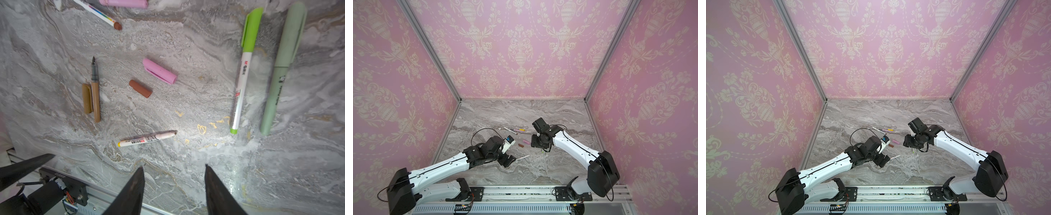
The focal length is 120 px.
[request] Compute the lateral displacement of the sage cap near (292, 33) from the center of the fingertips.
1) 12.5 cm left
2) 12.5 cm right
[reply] 2)
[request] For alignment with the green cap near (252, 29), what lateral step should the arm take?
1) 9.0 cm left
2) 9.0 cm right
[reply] 2)
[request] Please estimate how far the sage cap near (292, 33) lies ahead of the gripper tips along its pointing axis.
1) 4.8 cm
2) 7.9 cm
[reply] 2)
